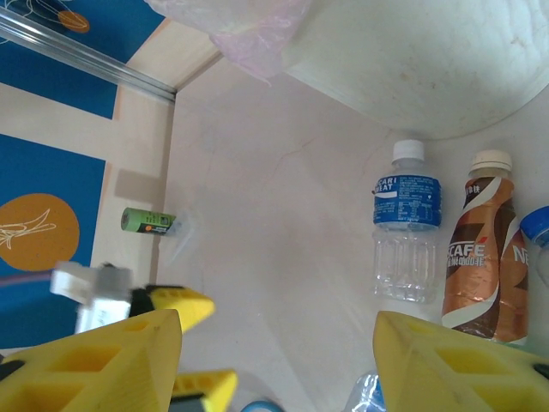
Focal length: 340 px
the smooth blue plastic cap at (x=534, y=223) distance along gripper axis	16.2 centimeters
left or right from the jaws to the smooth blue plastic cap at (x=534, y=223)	right
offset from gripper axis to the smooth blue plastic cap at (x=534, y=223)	right by 20.4 centimeters / down by 5.8 centimeters
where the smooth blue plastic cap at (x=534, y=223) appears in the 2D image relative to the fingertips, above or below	above
